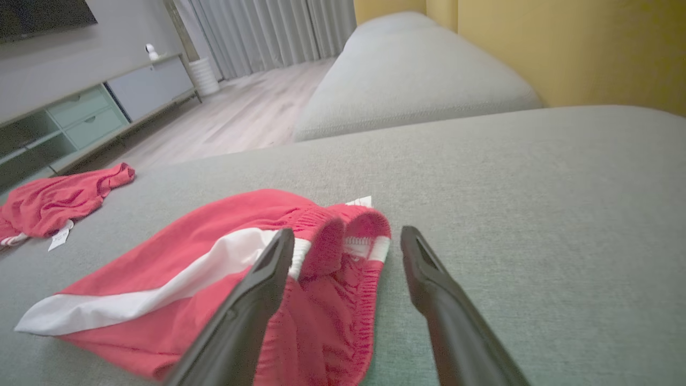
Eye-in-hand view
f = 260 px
Point (x=201, y=90) appears at a camera distance of 2.97 m.
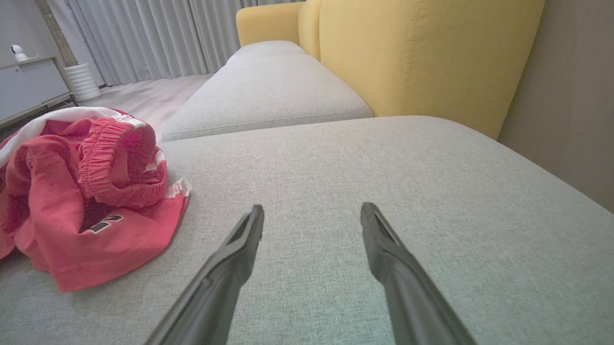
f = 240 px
Point (x=422, y=92) appears at a camera distance of 0.54 m.
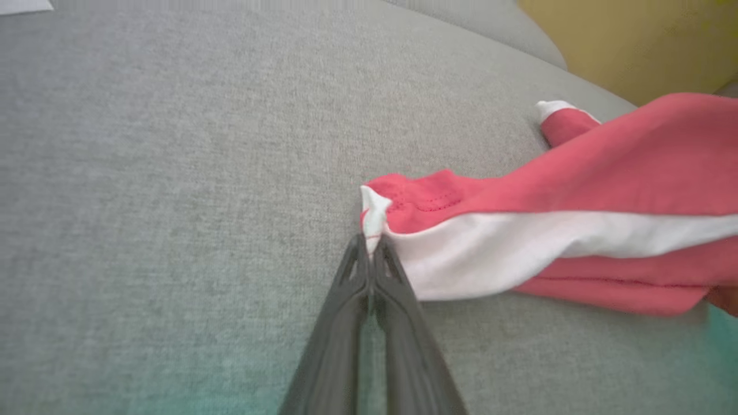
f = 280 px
Point (x=349, y=52) appears at a camera distance of 0.19 m.
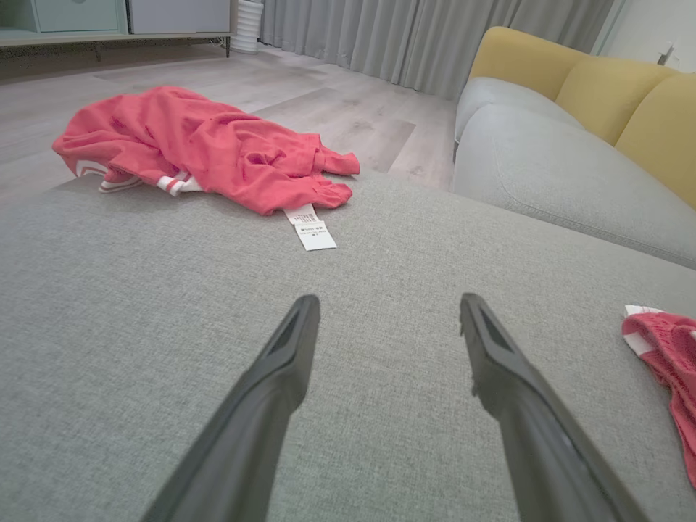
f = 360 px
Point (x=493, y=194) appears at a camera distance of 0.66 m.
